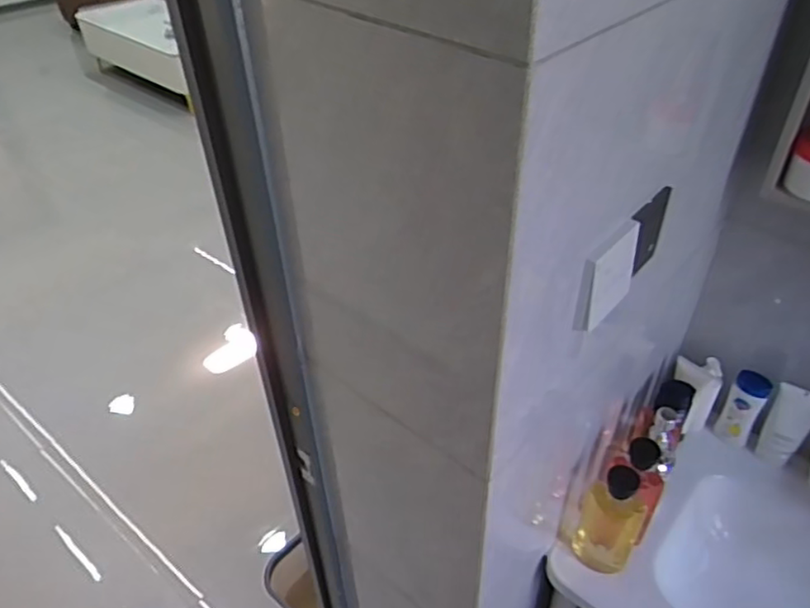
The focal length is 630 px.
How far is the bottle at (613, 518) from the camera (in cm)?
95.0
